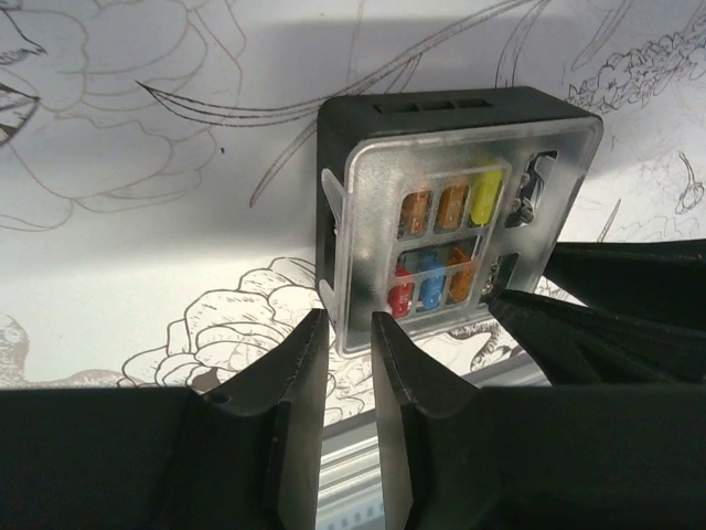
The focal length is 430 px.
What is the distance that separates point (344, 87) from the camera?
13.5 centimetres

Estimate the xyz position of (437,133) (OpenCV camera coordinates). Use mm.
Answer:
(22, -36, 115)

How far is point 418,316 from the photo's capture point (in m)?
0.160

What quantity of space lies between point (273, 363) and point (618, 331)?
102mm

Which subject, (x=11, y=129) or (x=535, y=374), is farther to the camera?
(x=535, y=374)

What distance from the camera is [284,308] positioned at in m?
0.183

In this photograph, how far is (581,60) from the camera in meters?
0.162

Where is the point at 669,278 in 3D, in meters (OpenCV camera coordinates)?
(0.105, 0.004, 0.143)

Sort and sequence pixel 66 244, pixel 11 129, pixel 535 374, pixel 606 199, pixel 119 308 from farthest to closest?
pixel 535 374 > pixel 606 199 > pixel 119 308 > pixel 66 244 > pixel 11 129

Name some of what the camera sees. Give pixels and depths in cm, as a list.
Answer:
- fuse box [452, 210]: 13.4 cm

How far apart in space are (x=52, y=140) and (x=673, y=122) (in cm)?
25.1

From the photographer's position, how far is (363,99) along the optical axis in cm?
13.4

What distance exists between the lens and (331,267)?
0.151 m

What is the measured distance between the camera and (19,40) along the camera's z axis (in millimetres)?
100

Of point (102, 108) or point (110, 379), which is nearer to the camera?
point (102, 108)

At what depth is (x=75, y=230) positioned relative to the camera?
13.1cm

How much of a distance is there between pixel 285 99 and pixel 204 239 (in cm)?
5.5

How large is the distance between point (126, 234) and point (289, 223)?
54 mm
